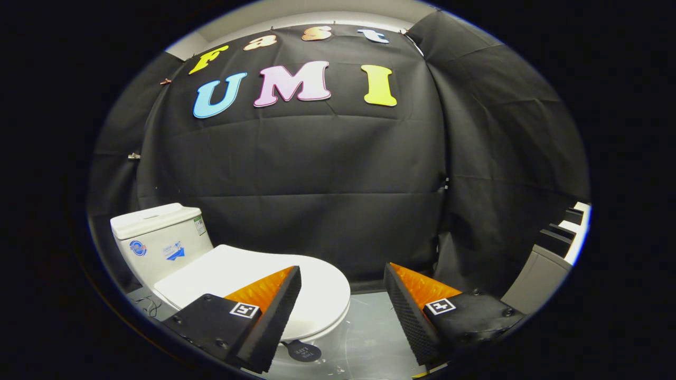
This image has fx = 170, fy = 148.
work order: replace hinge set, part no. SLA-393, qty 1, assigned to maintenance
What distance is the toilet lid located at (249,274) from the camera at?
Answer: 32.9 centimeters
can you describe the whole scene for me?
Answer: a fisheye view shows a white toilet with its lid down, standing in front of black fabric backdrops. colorful letters spelling "fast umi" are stuck up high on the fabric. two black and orange gripper fingers reach in from the bottom of the view.
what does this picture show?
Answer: it shows a gripper in front of a white toilet, with a black curtain-like backdrop behind it.
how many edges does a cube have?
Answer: twelve edges
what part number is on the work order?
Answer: the part number is SLA-393.
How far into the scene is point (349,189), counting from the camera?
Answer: 73.1 centimeters
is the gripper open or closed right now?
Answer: it's open, with a clear gap between the two fingers.
